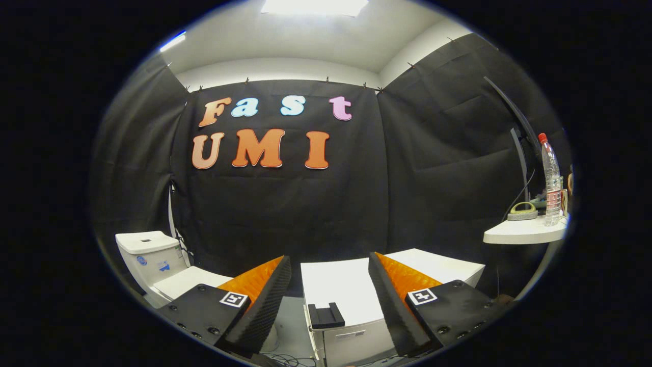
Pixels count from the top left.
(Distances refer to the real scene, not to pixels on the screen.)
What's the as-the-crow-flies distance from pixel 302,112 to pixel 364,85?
Looks like 0.769 m.

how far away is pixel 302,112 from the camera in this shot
Looks like 1.177 m.

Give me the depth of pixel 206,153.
I'd say 1.031 m.

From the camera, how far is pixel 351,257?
Approximately 1.143 m.

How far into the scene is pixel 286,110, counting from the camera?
It's roughly 1.159 m from the lens.

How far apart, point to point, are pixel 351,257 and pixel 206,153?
The distance is about 1.505 m.

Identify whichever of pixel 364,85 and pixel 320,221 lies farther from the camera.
The farther one is pixel 364,85.

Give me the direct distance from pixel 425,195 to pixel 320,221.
I'd say 0.744 m.

